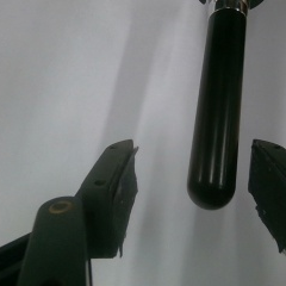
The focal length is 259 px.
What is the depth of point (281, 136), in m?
0.18
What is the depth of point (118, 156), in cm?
9.0
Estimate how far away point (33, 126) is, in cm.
16.1
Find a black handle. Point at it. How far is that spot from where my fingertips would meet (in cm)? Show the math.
Where the fingertips would meet: at (190, 160), depth ≈ 11.4 cm
Black handle: at (217, 112), depth ≈ 9.7 cm
Ahead = object depth − fingertip depth = 9.7 − 11.4 = -1.7 cm
Right of the fingertips ≈ 0.9 cm
Down from the fingertips ≈ -1.9 cm
Straight-line distance = √(ahead² + right² + down²) = √((-1.7)² + 0.9² + (-1.9)²) = 2.7 cm
